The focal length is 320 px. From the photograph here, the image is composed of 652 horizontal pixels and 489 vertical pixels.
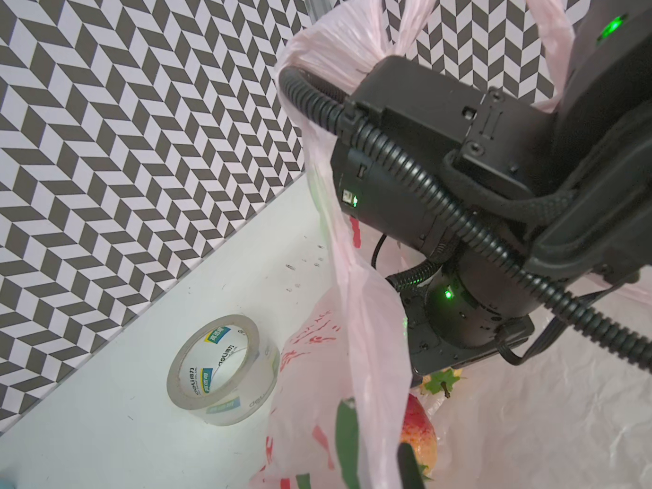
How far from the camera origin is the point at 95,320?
1.733 ft

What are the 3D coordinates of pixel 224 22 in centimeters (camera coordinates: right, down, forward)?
(-13.9, -30.1, 54.1)

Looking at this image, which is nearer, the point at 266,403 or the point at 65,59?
the point at 266,403

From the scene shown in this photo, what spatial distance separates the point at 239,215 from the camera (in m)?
0.628

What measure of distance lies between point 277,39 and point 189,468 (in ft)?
1.958

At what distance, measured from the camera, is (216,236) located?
61.0 centimetres

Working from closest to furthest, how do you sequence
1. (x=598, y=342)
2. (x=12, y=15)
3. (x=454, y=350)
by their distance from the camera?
1. (x=598, y=342)
2. (x=454, y=350)
3. (x=12, y=15)

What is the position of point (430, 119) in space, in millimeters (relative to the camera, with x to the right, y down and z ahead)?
(41, -44, 120)

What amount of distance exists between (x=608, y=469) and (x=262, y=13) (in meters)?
0.696

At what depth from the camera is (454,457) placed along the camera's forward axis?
0.242m

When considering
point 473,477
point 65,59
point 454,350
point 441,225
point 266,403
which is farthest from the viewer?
point 65,59

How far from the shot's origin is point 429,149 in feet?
0.399

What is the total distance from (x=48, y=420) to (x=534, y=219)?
583mm

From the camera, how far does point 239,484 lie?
0.300m

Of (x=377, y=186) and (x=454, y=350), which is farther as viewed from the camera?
(x=454, y=350)

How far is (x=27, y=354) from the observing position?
49.1cm

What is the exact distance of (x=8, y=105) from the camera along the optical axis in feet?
1.419

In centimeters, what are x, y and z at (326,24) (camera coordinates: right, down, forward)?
(0.3, -9.3, 15.8)

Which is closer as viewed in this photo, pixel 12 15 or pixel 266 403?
pixel 266 403

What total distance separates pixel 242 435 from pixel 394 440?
0.305 meters

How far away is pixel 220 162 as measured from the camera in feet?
1.921

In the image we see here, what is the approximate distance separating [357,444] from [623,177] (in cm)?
10.3

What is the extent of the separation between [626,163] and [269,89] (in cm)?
60.5
